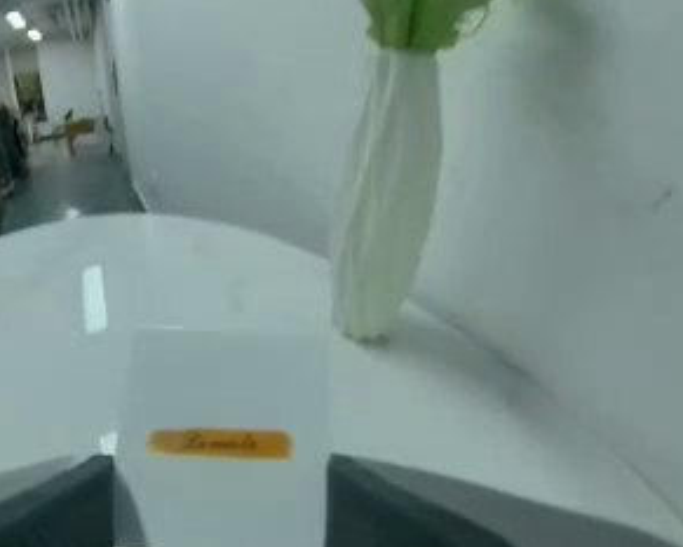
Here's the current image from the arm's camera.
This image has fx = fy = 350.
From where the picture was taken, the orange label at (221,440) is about 3.6 inches away.
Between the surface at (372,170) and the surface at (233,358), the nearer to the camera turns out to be the surface at (233,358).
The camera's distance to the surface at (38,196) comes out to 100.2 inches.
